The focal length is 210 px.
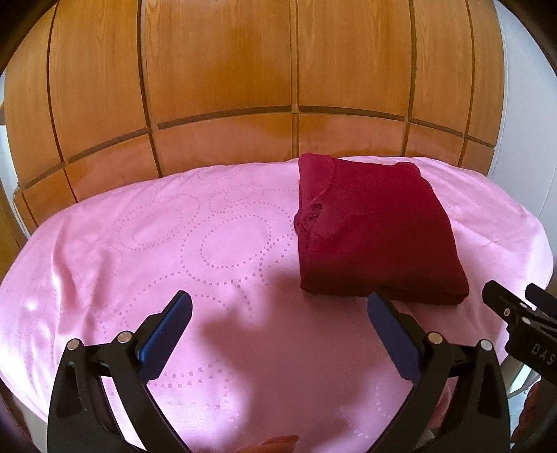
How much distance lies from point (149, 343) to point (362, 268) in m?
0.186

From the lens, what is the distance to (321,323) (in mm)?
192

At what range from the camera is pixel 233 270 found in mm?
245

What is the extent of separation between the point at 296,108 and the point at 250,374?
0.557 m

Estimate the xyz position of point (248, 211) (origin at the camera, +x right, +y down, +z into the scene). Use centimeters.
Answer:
(-4.4, -3.1, 33.5)

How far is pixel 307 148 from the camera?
0.560m

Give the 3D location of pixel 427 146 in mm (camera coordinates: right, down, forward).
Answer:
(553, -311, 595)

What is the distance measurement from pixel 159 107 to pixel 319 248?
0.520 meters

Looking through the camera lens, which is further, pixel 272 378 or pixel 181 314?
pixel 272 378

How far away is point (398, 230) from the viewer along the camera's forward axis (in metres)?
0.217

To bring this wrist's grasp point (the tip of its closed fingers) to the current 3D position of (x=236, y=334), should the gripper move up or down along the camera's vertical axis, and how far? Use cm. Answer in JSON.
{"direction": "down", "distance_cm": 6.3}

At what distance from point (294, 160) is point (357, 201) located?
0.325 m

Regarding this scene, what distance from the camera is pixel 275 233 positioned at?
29.5 centimetres

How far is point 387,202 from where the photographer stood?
244 millimetres

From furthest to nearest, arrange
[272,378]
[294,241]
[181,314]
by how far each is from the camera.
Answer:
[294,241] → [272,378] → [181,314]

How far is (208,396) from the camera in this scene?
13.5cm

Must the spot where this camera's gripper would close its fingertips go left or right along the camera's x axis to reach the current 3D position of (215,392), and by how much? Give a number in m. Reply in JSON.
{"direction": "left", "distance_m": 0.052}

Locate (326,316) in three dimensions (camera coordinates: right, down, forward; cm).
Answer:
(5.0, 8.5, 19.9)

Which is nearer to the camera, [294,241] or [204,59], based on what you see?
[294,241]

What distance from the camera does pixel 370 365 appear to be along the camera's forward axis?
15.3 cm

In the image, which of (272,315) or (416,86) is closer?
(272,315)

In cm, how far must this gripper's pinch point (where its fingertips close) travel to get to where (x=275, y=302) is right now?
9.0

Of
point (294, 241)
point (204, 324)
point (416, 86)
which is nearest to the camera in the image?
point (204, 324)

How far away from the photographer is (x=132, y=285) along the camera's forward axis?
221 mm

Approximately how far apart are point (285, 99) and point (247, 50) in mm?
166

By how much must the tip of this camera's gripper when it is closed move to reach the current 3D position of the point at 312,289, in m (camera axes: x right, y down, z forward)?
(0.037, 0.026, 0.084)

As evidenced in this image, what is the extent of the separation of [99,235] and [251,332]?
356 millimetres
